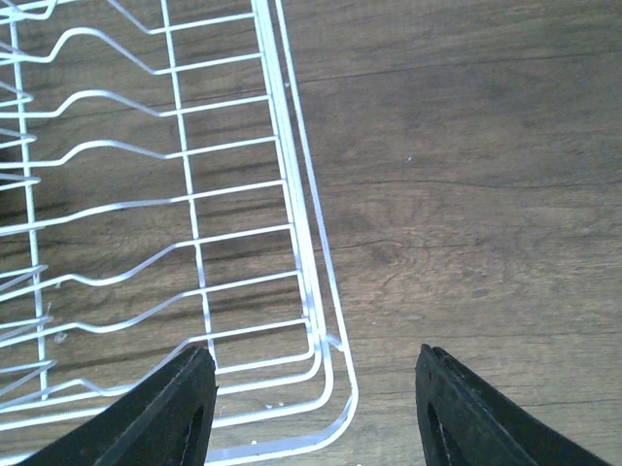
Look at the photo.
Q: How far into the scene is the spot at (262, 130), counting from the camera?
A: roughly 27.4cm
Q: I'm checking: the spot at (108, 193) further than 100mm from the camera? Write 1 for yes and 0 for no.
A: 1
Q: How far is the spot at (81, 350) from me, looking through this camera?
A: roughly 25.7cm
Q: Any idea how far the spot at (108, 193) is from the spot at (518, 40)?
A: roughly 32.0cm
